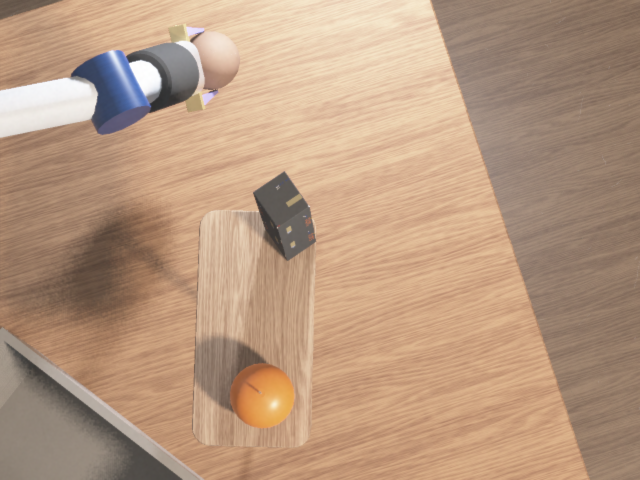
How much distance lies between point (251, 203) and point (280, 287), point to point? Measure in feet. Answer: 1.0
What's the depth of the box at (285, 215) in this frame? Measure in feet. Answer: 6.2
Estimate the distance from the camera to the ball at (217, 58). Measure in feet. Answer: 7.2
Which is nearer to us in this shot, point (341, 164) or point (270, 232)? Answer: point (270, 232)
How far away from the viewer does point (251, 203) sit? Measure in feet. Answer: 7.8
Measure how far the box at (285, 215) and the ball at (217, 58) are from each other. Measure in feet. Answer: 1.2
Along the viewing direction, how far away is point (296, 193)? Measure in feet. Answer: 6.2
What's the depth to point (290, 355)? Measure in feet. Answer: 6.8
